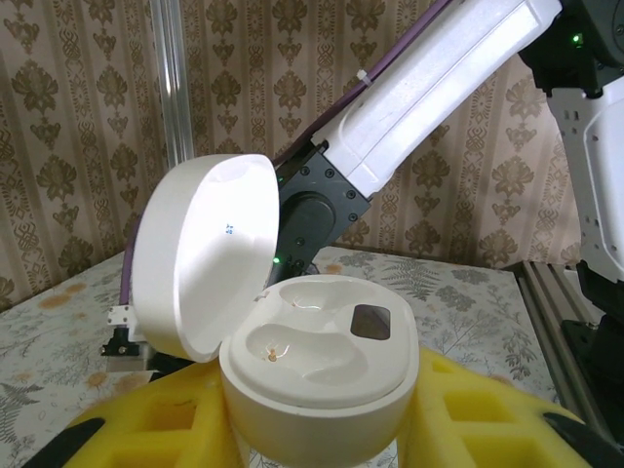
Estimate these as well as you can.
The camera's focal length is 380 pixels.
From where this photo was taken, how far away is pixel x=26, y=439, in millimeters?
That's 339 mm.
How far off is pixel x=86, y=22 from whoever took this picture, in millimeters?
Maybe 610 mm.
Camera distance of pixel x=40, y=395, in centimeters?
Approximately 38.7 cm.
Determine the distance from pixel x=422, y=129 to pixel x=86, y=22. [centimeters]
Estimated: 62.3 cm.
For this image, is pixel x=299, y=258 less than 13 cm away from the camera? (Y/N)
N
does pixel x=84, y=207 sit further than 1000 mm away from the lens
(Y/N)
N
